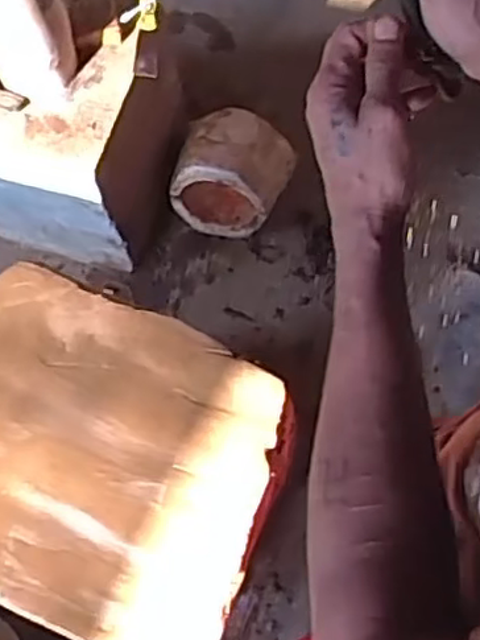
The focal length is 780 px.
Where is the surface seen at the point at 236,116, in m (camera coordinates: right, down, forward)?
(-0.006, -0.386, 1.461)

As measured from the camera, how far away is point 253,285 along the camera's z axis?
1524 millimetres

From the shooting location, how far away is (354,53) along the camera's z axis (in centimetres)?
46.7

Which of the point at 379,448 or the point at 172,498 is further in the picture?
the point at 172,498

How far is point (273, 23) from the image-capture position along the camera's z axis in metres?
1.759

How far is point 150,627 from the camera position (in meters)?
0.772

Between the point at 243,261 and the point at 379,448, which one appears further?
the point at 243,261

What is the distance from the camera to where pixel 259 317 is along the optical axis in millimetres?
1504

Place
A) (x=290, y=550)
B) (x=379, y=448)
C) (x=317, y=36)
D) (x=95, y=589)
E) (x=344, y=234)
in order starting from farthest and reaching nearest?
1. (x=317, y=36)
2. (x=290, y=550)
3. (x=95, y=589)
4. (x=344, y=234)
5. (x=379, y=448)

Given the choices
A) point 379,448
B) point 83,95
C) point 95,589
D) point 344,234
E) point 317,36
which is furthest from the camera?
point 317,36

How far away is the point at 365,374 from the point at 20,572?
495mm

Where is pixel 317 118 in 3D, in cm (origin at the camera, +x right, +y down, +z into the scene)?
(4.7, -12.2, 46.4)

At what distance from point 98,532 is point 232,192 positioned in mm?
833

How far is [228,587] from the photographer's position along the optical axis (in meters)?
0.781

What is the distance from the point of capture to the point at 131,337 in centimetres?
82.3

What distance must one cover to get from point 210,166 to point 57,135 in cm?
30.2

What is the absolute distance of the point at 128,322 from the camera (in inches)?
32.52

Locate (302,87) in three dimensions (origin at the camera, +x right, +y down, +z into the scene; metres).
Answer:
(0.138, -0.511, 1.684)

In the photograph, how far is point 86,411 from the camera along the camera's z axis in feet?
2.654

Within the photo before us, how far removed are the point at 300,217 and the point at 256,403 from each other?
0.817 m

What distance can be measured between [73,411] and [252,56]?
1105mm

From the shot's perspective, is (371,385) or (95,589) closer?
(371,385)

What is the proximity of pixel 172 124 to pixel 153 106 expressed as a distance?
2.46 inches
